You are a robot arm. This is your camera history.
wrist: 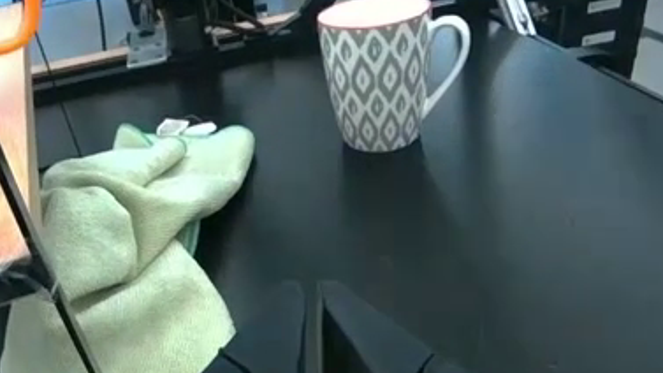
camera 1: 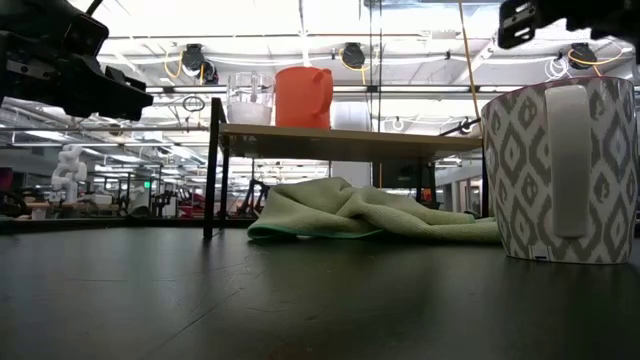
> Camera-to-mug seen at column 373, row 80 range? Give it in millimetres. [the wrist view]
It's roughly 433 mm from the lens.
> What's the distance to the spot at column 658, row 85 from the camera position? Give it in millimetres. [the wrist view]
Estimated at 2555 mm.
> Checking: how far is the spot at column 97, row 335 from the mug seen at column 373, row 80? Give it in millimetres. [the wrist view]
That's roughly 269 mm.
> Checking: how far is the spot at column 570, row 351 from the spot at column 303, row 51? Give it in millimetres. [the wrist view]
About 494 mm apart.
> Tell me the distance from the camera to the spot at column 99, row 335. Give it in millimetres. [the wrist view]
It's 261 mm away.
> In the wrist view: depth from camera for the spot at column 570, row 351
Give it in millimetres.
Its depth is about 287 mm.
